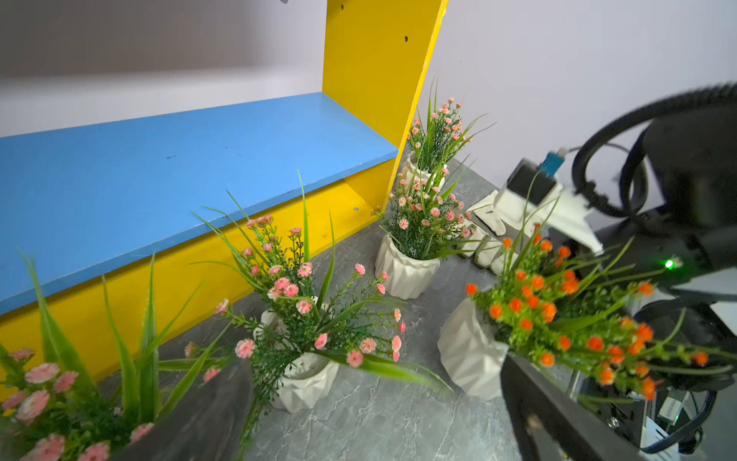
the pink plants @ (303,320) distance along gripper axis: 92 mm.
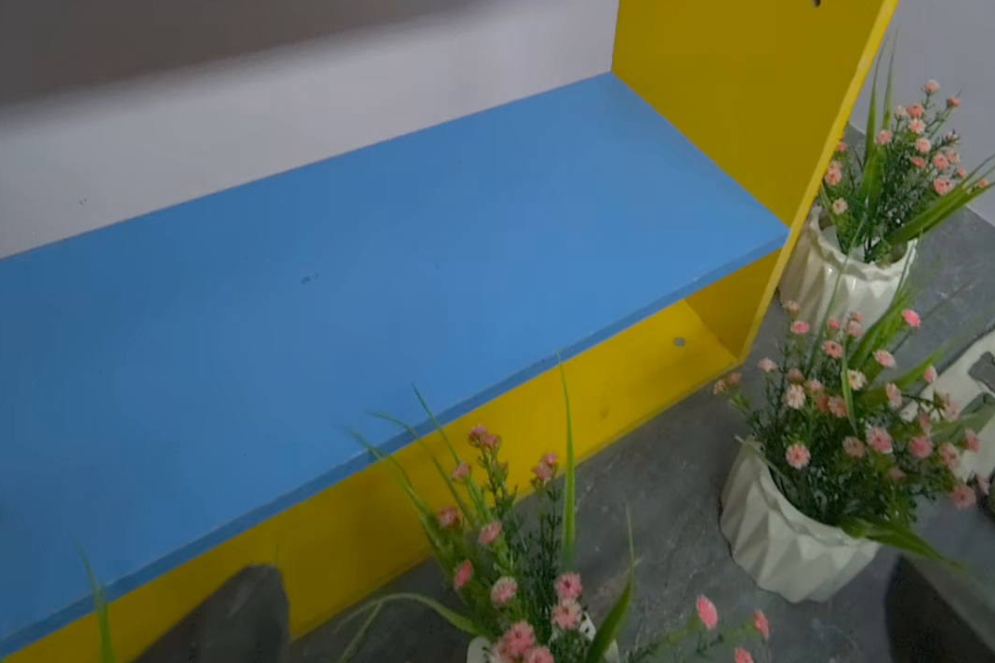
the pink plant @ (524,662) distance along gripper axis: 75 mm.
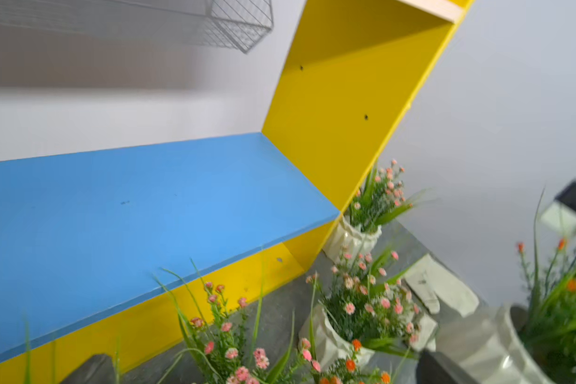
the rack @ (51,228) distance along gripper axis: 187 mm.
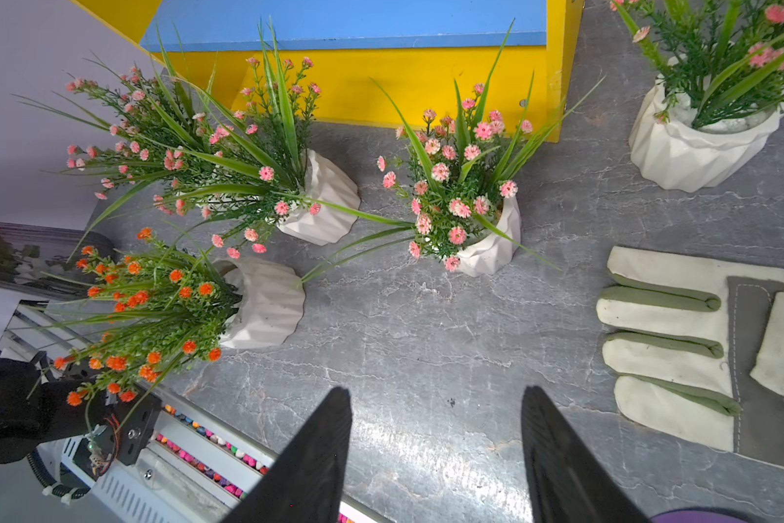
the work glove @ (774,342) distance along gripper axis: 121 mm.
